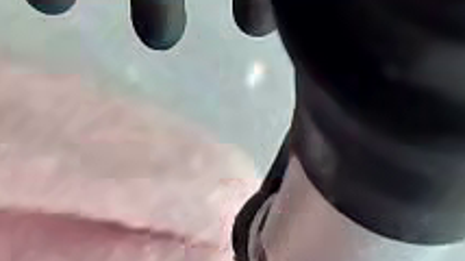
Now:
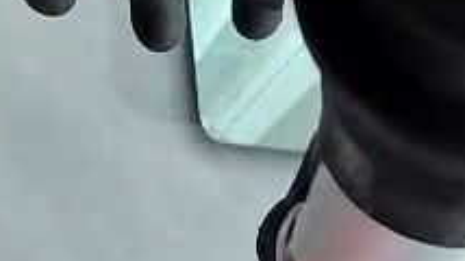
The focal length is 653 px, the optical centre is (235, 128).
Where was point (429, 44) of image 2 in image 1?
on the gripper
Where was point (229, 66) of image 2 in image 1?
out of view
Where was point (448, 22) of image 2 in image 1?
on the gripper
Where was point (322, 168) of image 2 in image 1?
on the gripper
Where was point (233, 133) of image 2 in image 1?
out of view
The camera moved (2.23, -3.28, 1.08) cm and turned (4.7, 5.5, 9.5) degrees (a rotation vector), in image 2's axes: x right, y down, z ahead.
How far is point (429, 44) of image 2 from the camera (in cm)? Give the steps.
Match in image 1: it moves with the camera, so can't triangulate
Depth by eye ≈ 6.4 cm
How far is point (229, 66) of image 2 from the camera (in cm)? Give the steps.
Match in image 1: out of view, so can't triangulate
Depth by eye ≈ 34.7 cm
